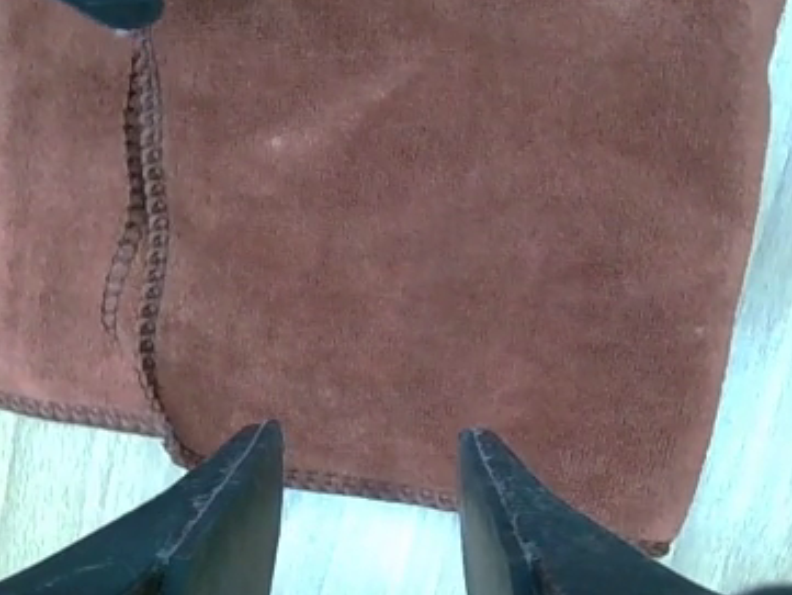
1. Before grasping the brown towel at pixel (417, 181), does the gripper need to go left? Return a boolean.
False
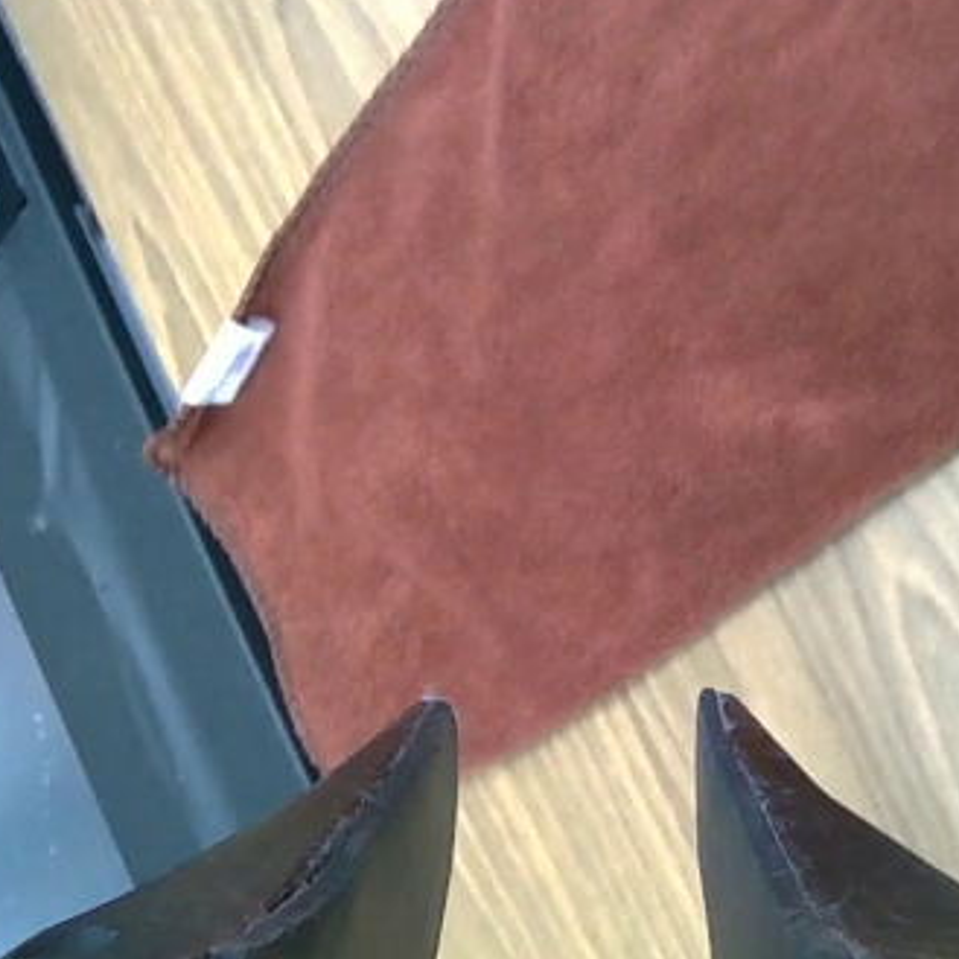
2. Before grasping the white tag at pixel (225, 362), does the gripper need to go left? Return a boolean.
True
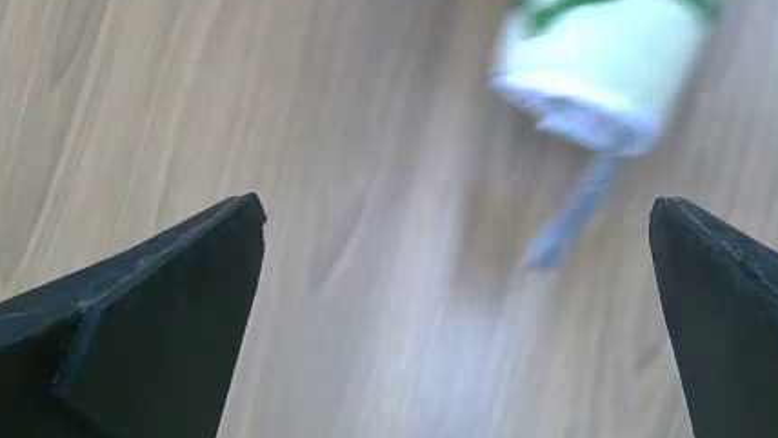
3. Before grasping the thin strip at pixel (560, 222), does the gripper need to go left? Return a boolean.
False
